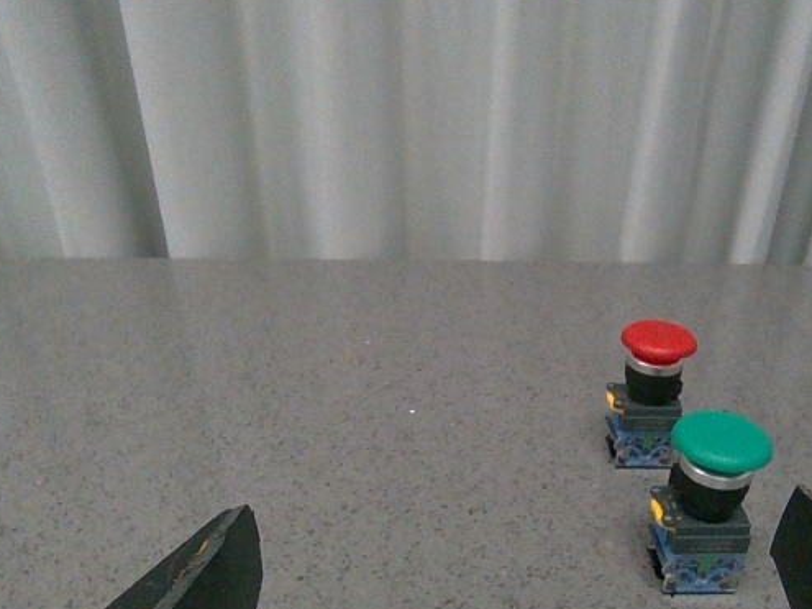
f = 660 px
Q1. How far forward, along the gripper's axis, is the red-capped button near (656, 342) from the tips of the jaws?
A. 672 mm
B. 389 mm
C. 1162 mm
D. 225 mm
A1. D

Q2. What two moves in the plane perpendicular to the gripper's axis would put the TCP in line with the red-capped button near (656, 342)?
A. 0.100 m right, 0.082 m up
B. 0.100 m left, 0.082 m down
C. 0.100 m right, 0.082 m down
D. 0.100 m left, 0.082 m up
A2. C

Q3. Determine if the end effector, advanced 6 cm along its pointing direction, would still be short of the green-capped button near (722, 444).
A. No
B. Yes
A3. B

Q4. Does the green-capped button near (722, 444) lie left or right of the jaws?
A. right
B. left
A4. A

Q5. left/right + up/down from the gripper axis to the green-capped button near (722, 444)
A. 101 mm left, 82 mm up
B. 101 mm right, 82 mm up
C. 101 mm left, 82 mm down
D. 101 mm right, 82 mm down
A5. D

